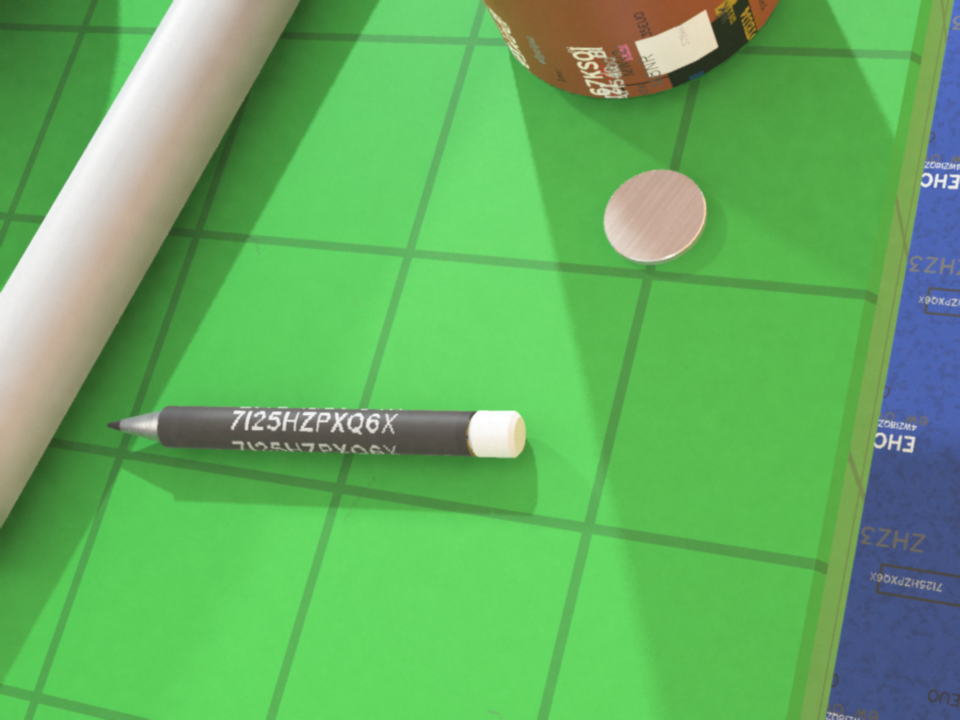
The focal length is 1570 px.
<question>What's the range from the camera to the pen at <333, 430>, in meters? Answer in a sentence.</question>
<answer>Relative to the camera, the pen at <333, 430> sits at a depth of 0.315 m.</answer>
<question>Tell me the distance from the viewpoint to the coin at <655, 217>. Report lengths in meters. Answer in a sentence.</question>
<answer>In camera coordinates, the coin at <655, 217> has a depth of 0.318 m.</answer>
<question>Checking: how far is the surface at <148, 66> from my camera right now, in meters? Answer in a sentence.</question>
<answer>As far as I can tell, the surface at <148, 66> is 0.348 m from the camera.</answer>
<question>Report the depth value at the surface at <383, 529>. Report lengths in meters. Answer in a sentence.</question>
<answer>Seen from the camera, the surface at <383, 529> lies at a depth of 0.312 m.</answer>
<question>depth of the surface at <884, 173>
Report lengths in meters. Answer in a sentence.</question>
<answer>The surface at <884, 173> has a depth from the camera of 0.308 m.</answer>
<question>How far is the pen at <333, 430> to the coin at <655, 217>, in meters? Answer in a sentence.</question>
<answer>The Euclidean distance from the pen at <333, 430> to the coin at <655, 217> measures 0.078 m.</answer>
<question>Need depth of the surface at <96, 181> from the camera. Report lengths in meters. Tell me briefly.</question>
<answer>The surface at <96, 181> is at a depth of 0.340 m.</answer>
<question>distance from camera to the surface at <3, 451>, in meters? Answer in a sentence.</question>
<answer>In camera coordinates, the surface at <3, 451> has a depth of 0.327 m.</answer>
